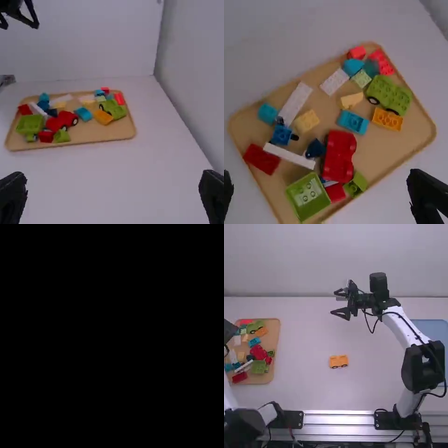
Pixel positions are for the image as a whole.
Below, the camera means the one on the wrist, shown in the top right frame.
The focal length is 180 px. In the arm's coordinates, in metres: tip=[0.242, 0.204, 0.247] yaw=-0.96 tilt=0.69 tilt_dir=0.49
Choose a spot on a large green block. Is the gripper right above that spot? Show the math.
Large green block: at (307, 195)
Spot straight below the gripper: (306, 163)
Offset right in the picture ≈ 0.003 m
Offset up in the picture ≈ -0.059 m
Picture right, in the arm's axes = (cos(yaw), sin(yaw)) = (cos(-0.96), sin(-0.96)) = (0.574, -0.819)
Picture up, in the arm's axes = (-sin(yaw), cos(yaw)) = (0.819, 0.574)
Move = offset right * picture right + offset up * picture up = 0.003 * (0.574, -0.819) + (-0.059) * (0.819, 0.574) = (-0.047, -0.036) m
Goal = tip + move = (0.242, 0.204) + (-0.047, -0.036) = (0.195, 0.168) m
Distance to move = sqrt((-0.047)^2 + (-0.036)^2) = 0.059 m
Lined up (within 0.02 m)? 0.059 >= 0.02, so no
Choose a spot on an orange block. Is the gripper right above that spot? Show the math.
Orange block: at (387, 120)
Spot straight below the gripper: (306, 163)
Offset right in the picture ≈ 0.165 m
Offset up in the picture ≈ 0.084 m
Picture right, in the arm's axes = (cos(yaw), sin(yaw)) = (cos(-0.96), sin(-0.96)) = (0.574, -0.819)
Picture up, in the arm's axes = (-sin(yaw), cos(yaw)) = (0.819, 0.574)
Move = offset right * picture right + offset up * picture up = 0.165 * (0.574, -0.819) + 0.084 * (0.819, 0.574) = (0.164, -0.087) m
Goal = tip + move = (0.242, 0.204) + (0.164, -0.087) = (0.406, 0.117) m
Distance to move = sqrt(0.164^2 + (-0.087)^2) = 0.186 m
Lined up (within 0.02 m)? 0.186 >= 0.02, so no
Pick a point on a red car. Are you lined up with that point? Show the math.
Red car: at (339, 156)
Spot straight below the gripper: (306, 163)
Offset right in the picture ≈ 0.062 m
Offset up in the picture ≈ 0.012 m
Picture right, in the arm's axes = (cos(yaw), sin(yaw)) = (cos(-0.96), sin(-0.96)) = (0.574, -0.819)
Picture up, in the arm's axes = (-sin(yaw), cos(yaw)) = (0.819, 0.574)
Move = offset right * picture right + offset up * picture up = 0.062 * (0.574, -0.819) + 0.012 * (0.819, 0.574) = (0.045, -0.044) m
Goal = tip + move = (0.242, 0.204) + (0.045, -0.044) = (0.287, 0.160) m
Distance to move = sqrt(0.045^2 + (-0.044)^2) = 0.063 m
Lined up (within 0.02 m)? 0.063 >= 0.02, so no
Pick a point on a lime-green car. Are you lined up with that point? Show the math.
Lime-green car: at (388, 95)
Spot straight below the gripper: (306, 163)
Offset right in the picture ≈ 0.171 m
Offset up in the picture ≈ 0.136 m
Picture right, in the arm's axes = (cos(yaw), sin(yaw)) = (cos(-0.96), sin(-0.96)) = (0.574, -0.819)
Picture up, in the arm's axes = (-sin(yaw), cos(yaw)) = (0.819, 0.574)
Move = offset right * picture right + offset up * picture up = 0.171 * (0.574, -0.819) + 0.136 * (0.819, 0.574) = (0.210, -0.062) m
Goal = tip + move = (0.242, 0.204) + (0.210, -0.062) = (0.452, 0.142) m
Distance to move = sqrt(0.210^2 + (-0.062)^2) = 0.219 m
Lined up (within 0.02 m)? 0.219 >= 0.02, so no
